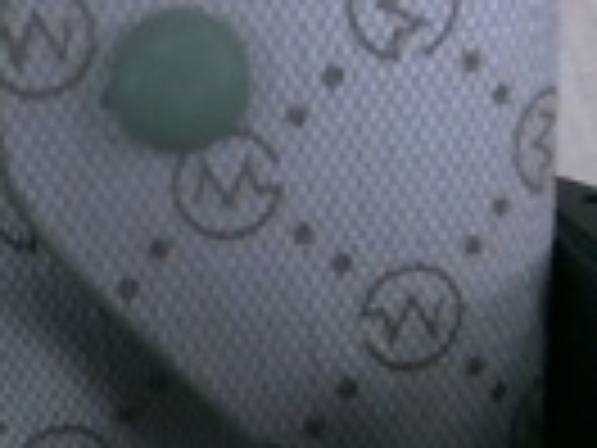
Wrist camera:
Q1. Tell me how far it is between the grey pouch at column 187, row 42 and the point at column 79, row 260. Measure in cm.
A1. About 1.6 cm

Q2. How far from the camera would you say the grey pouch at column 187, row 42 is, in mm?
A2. About 61 mm

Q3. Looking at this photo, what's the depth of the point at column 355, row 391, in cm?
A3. About 7.1 cm

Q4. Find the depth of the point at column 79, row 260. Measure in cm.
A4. About 6.5 cm

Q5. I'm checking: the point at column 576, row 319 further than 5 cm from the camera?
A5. Yes

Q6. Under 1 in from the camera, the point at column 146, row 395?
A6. No

